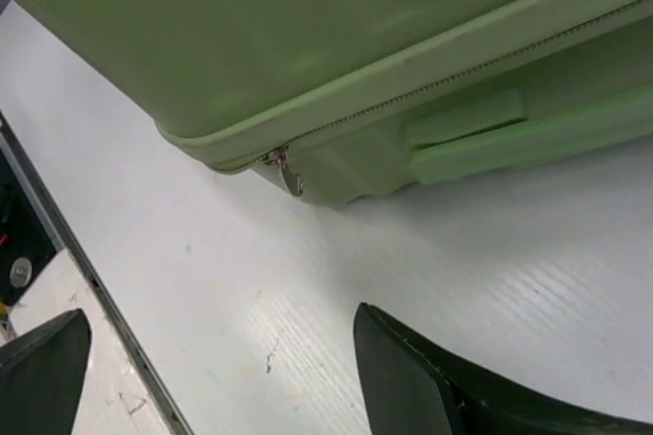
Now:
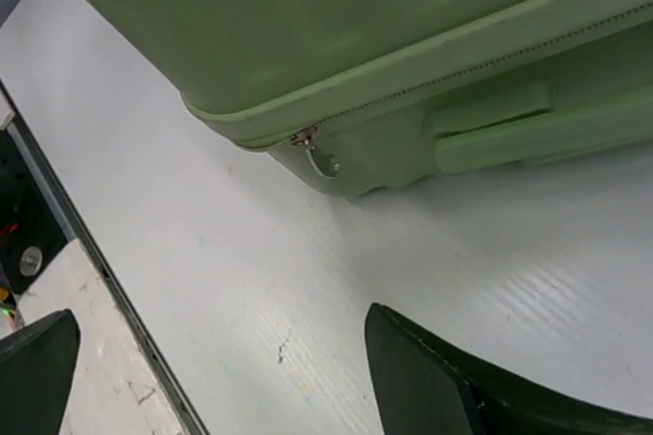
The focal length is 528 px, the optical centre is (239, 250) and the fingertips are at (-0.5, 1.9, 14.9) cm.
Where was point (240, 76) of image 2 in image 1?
[206, 100]
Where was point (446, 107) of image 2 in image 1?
[420, 118]
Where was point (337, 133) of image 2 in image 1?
[311, 149]
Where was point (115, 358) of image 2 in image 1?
[105, 369]
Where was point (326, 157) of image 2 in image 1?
[294, 176]
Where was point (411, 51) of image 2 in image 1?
[378, 69]
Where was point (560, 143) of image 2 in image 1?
[537, 153]
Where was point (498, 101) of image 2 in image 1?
[471, 114]
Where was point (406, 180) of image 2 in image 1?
[389, 188]
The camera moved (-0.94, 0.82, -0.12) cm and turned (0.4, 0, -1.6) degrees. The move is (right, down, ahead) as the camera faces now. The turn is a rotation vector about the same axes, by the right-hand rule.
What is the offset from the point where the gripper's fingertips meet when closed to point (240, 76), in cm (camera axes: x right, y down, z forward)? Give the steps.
In image 1: (206, 100)
Lens distortion: small
Without the rotation = (206, 100) rotated by (-0.4, 0, 1.6) degrees = (210, 103)
Disparity in x = 210 - 240 = -30 px
Pixels from centre = 210 - 239 = -29 px
Depth = (focal length * move right - pixels from centre * move ahead) / disparity = (528 * (-0.94) - (-29) * (-0.12)) / (-30) = (-496.32 - 3.48) / (-30) = -499.8 / (-30) = 16.7 cm
Right of the camera = (x - centre x) * depth / focal length = (240 - 239) * 16.7 / 528 = 0.0 cm
Down from the camera = (y - centre y) * depth / focal length = (76 - 250) * 16.7 / 528 = -5.5 cm
From the fingertips = (right, down, depth) - fingertips = (0.0, -5.5, 16.7) - (-0.5, 1.9, 14.9) = (0.5, -7.4, 1.8) cm
Between the fingers? no
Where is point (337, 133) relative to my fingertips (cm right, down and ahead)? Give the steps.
In image 1: (311, 149)
Lens distortion: small
Without the rotation = (311, 149) rotated by (-0.4, 0, 1.6) degrees = (314, 155)
Disparity in x = 314 - 337 = -23 px
Pixels from centre = 314 - 239 = 75 px
Depth = (focal length * move right - pixels from centre * move ahead) / disparity = (528 * (-0.94) - 75 * (-0.12)) / (-23) = (-496.32 - (-9)) / (-23) = -487.32 / (-23) = 21.2 cm
Right of the camera = (x - centre x) * depth / focal length = (337 - 239) * 21.2 / 528 = 3.9 cm
Down from the camera = (y - centre y) * depth / focal length = (133 - 250) * 21.2 / 528 = -4.7 cm
From the fingertips = (right, down, depth) - fingertips = (3.9, -4.7, 21.2) - (-0.5, 1.9, 14.9) = (4.4, -6.6, 6.3) cm
Between the fingers? no
